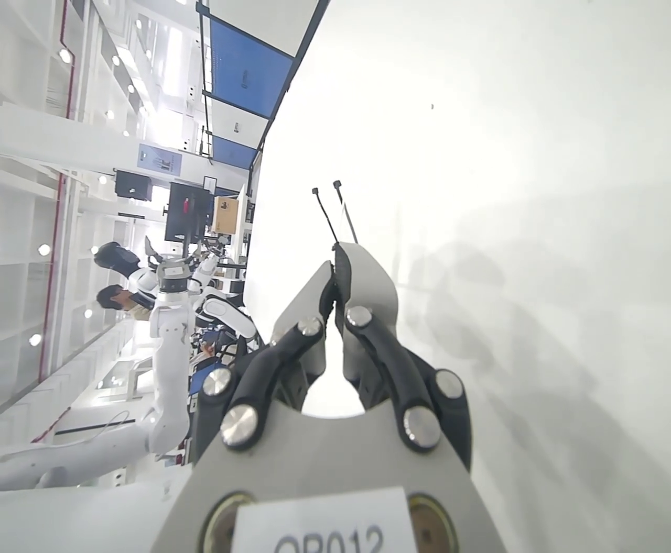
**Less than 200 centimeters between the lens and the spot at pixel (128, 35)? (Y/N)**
N

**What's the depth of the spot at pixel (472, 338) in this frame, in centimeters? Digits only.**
11

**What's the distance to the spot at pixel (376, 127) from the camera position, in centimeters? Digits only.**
20

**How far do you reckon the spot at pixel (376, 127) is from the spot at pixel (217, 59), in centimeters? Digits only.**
377

